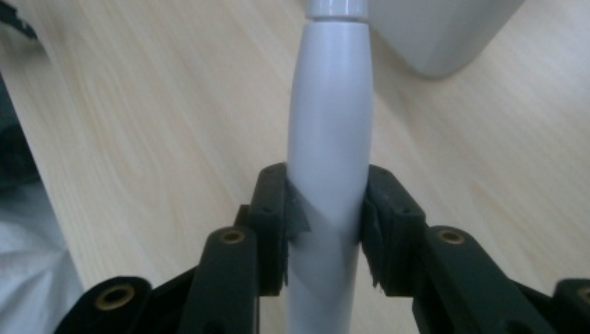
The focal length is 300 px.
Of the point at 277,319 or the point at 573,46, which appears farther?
the point at 573,46

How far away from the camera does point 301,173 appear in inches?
3.40

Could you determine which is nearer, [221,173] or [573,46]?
[221,173]

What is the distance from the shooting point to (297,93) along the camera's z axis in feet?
0.279

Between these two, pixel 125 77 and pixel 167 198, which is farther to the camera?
pixel 125 77

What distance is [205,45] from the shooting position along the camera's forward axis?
254 millimetres

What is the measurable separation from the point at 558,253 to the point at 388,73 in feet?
0.558

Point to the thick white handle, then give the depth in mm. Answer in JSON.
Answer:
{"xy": [331, 105], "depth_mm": 80}

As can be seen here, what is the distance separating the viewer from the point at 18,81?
24.7cm

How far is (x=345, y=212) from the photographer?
86mm

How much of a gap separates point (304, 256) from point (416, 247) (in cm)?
3.3

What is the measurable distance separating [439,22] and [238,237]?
189 mm

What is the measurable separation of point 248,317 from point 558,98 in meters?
0.290

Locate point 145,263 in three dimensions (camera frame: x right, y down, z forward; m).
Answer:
(-0.099, 0.065, 0.200)

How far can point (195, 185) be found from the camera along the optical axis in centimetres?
21.6

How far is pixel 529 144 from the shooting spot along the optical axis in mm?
220

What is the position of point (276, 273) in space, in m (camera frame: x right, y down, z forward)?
(-0.004, 0.026, 0.074)

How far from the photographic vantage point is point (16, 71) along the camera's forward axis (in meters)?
0.250
